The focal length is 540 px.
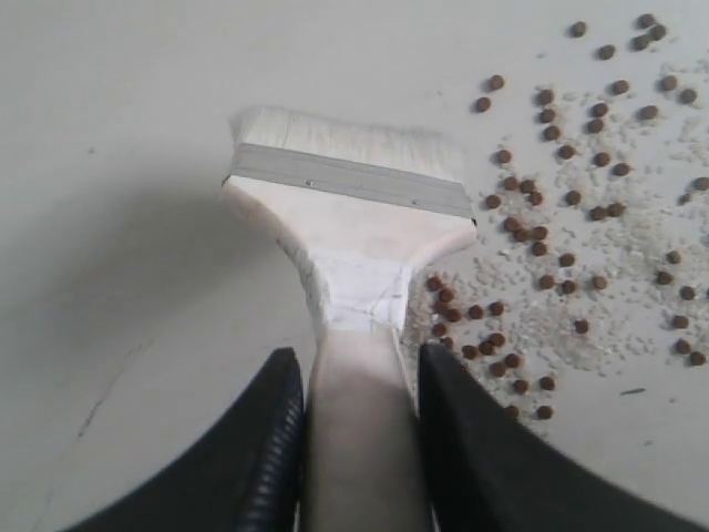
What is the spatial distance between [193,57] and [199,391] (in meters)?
0.183

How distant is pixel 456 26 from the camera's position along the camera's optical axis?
294mm

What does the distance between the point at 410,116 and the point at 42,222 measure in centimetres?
20.7

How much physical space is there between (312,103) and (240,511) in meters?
0.256

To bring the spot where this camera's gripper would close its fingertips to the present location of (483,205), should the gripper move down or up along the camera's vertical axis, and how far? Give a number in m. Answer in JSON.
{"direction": "up", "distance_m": 0.052}

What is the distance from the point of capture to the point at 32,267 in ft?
0.983

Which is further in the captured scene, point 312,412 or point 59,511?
point 59,511

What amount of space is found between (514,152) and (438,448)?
9.22 inches

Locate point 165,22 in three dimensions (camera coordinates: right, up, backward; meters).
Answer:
(-0.099, 0.115, -0.291)

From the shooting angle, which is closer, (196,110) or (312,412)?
(312,412)

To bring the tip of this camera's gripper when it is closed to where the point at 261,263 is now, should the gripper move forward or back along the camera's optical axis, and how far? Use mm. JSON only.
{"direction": "forward", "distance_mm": 183}

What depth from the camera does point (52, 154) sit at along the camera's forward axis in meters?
0.295

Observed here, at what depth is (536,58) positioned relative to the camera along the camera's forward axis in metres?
0.296

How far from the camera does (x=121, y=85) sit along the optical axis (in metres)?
0.293

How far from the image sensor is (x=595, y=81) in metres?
0.298

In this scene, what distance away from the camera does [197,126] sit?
296 mm

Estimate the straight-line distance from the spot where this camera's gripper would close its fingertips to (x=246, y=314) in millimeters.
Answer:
195

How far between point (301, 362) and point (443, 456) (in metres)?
0.223

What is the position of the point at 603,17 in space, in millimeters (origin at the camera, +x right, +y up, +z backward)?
(134, 120, -295)

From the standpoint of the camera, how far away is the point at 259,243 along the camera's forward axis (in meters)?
0.301

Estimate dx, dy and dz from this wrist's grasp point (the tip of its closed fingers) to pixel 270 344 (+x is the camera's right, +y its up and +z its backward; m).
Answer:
(-0.048, -0.026, -0.187)

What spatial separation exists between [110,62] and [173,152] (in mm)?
56

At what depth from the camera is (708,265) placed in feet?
1.012

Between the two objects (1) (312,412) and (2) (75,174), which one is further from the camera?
(2) (75,174)

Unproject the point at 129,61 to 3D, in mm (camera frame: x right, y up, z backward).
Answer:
(-119, 95, -292)
